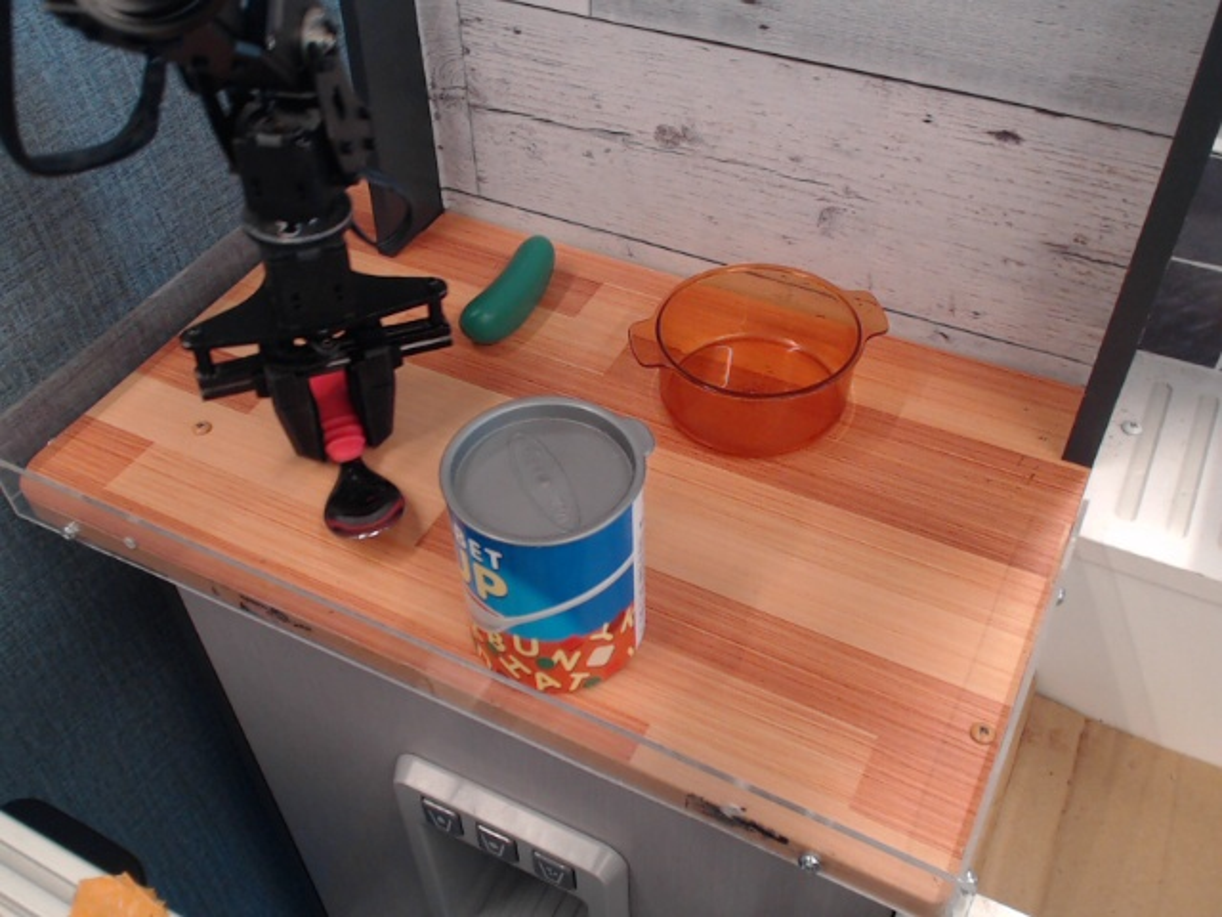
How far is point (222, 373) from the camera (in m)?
0.45
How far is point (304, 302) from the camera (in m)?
0.43
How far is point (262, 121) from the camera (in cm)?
39.6
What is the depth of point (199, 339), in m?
0.44
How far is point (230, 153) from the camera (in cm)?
40.3
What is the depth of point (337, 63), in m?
0.38
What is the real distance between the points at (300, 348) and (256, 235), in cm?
6.4
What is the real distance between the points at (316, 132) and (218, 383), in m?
0.11
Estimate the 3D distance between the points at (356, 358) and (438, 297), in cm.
4.2
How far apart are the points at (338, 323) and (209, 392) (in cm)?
5.9
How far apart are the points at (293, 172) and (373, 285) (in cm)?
7.4
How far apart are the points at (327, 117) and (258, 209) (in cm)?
4.9
